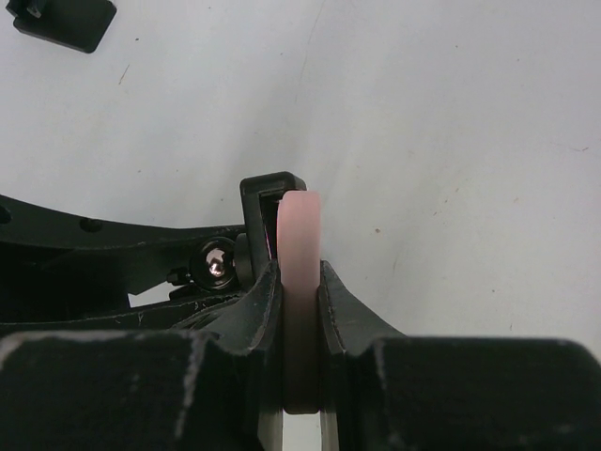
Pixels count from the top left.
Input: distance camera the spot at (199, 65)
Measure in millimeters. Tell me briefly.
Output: Close to 414 millimeters.
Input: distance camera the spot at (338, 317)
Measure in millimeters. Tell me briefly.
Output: Close to 89 millimeters.
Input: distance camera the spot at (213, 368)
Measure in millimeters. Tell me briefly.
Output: Close to 43 millimeters.
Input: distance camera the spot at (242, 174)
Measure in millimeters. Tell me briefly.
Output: Close to 378 millimeters.
